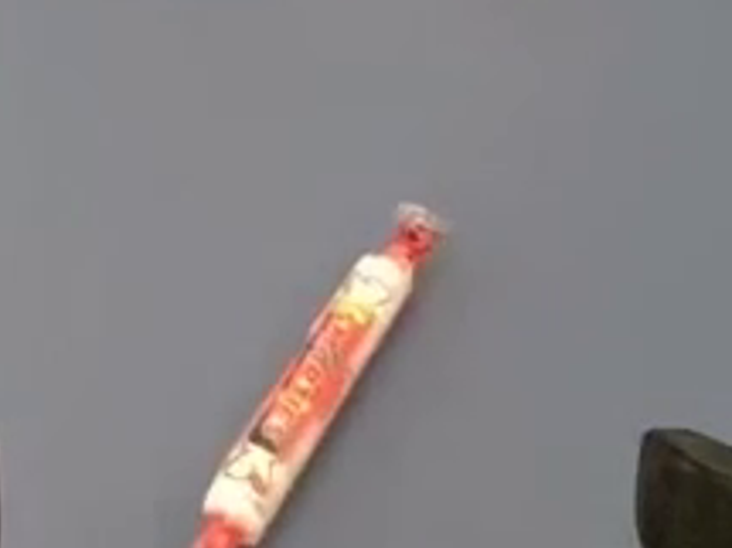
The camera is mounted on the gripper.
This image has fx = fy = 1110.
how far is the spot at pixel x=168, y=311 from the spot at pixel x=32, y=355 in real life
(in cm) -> 3.1 centimeters.
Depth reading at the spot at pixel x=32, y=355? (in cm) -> 22.8 centimeters.
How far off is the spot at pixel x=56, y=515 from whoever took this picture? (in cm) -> 20.6 centimeters.
